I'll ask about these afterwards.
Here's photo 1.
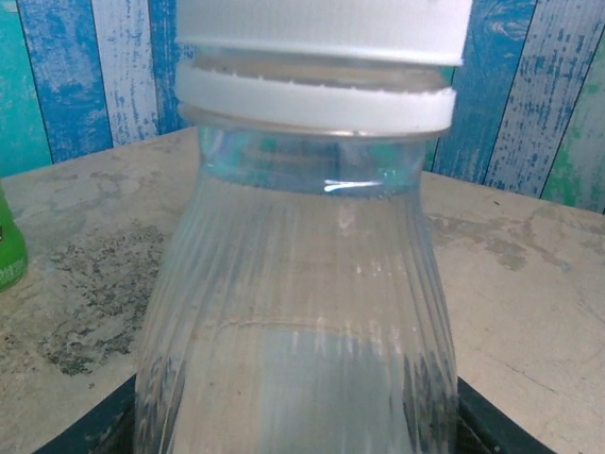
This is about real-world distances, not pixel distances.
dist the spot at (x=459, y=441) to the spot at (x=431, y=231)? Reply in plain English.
39.4 cm or so.

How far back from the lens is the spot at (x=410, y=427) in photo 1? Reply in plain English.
6.8 cm from the camera.

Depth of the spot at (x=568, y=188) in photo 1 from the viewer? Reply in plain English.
The spot at (x=568, y=188) in photo 1 sits about 59.7 cm away.

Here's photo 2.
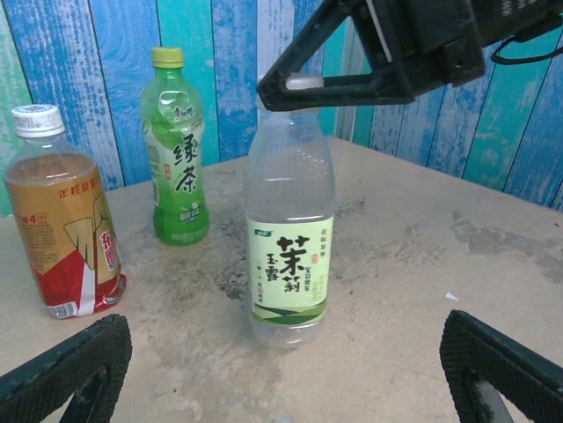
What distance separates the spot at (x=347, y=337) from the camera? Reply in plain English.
Around 31.0 cm.

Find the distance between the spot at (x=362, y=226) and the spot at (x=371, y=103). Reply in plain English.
Around 33.2 cm.

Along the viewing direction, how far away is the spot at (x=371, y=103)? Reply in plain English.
Maybe 16.8 cm.

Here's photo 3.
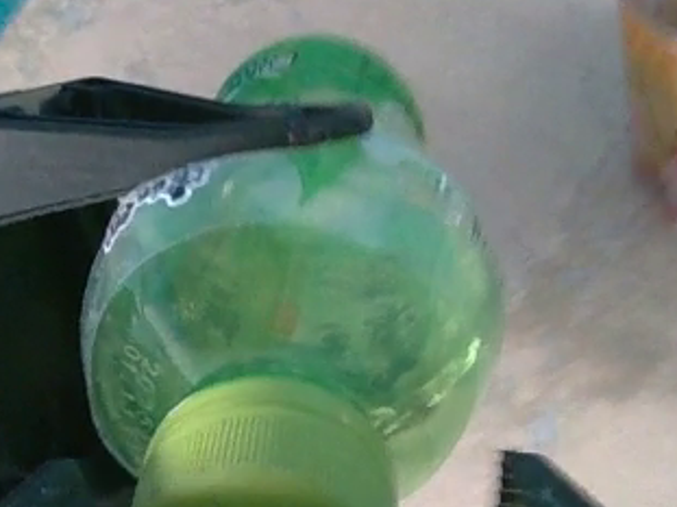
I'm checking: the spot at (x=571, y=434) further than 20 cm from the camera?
yes

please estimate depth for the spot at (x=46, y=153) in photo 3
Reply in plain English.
It's about 14.5 cm away.

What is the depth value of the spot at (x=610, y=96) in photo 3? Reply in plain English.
Close to 44.2 cm.

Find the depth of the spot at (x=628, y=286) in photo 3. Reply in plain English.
The camera is 39.8 cm from the spot at (x=628, y=286) in photo 3.

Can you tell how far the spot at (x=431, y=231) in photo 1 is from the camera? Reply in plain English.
Roughly 44.7 cm.

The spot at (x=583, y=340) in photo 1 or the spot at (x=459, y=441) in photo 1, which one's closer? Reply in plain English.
Going with the spot at (x=459, y=441) in photo 1.

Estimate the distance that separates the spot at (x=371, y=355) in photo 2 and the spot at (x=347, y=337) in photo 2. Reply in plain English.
Around 2.6 cm.

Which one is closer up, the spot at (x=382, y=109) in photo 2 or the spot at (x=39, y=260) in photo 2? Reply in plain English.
The spot at (x=39, y=260) in photo 2 sits closer.

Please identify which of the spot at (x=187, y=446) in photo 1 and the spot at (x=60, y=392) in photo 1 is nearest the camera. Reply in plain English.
The spot at (x=187, y=446) in photo 1.

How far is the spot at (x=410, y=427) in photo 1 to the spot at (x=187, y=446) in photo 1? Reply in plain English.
It's about 3.6 cm.

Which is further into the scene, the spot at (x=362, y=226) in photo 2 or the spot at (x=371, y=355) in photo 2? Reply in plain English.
the spot at (x=362, y=226) in photo 2

